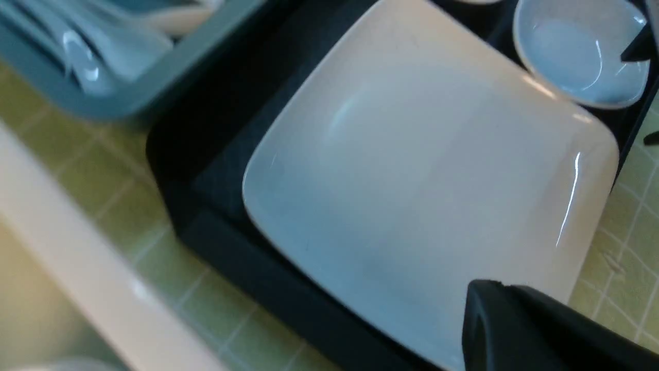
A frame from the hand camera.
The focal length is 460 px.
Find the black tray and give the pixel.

206,133

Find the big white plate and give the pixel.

422,186

